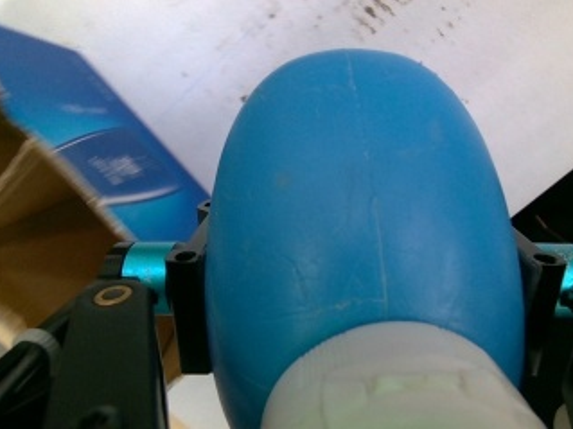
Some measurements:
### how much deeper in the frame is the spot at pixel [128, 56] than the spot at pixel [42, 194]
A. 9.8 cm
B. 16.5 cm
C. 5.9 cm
C

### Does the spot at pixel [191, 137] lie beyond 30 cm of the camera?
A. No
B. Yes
B

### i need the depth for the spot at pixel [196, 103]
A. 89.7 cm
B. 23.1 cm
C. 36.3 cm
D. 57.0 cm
C

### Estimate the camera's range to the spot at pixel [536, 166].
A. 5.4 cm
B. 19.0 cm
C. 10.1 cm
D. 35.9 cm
D

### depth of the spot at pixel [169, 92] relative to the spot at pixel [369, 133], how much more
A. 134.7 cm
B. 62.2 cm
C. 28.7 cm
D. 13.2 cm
C

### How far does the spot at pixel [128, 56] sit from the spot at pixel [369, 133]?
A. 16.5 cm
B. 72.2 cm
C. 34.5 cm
C

